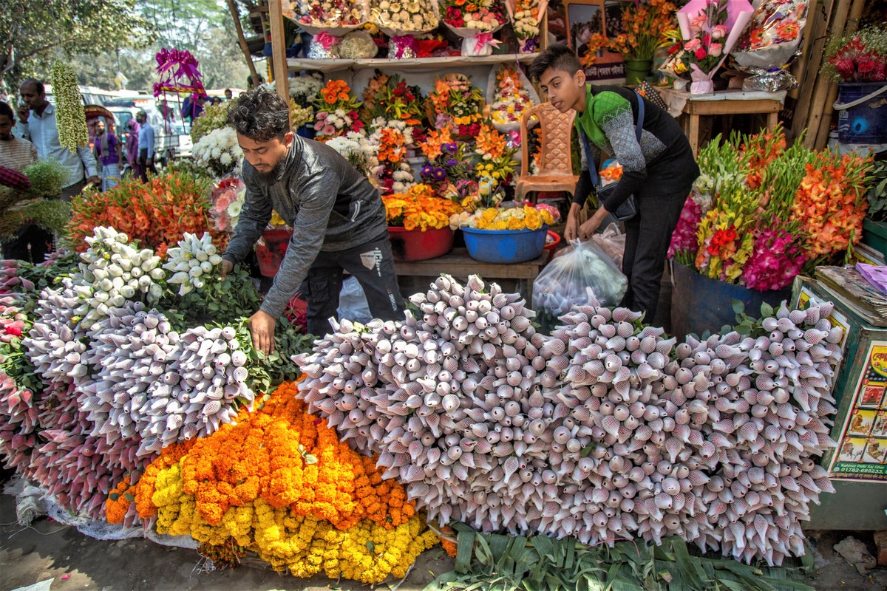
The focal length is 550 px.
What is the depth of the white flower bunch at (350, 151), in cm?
359.6
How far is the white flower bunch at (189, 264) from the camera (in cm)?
231.4
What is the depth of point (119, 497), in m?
2.158
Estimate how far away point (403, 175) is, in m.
4.062
